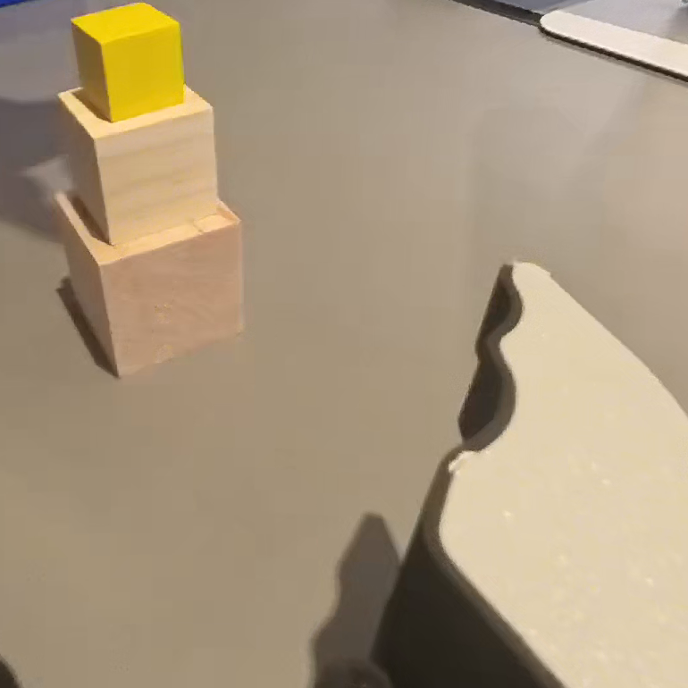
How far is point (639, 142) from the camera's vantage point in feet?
1.294

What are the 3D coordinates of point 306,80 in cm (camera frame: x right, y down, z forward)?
(-2.7, -16.5, 44.2)

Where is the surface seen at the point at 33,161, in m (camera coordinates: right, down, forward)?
(-0.168, -0.100, 0.355)

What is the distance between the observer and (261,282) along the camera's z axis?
29.2 cm

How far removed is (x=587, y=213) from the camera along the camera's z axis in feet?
1.126

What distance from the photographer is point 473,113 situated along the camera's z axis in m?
0.416

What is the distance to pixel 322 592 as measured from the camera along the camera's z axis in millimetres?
197

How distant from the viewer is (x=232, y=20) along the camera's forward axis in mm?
523

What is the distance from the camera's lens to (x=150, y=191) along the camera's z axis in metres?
0.216

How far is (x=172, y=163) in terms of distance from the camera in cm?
21.5

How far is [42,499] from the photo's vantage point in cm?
20.6

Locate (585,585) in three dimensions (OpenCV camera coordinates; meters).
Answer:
(0.021, 0.022, 0.077)
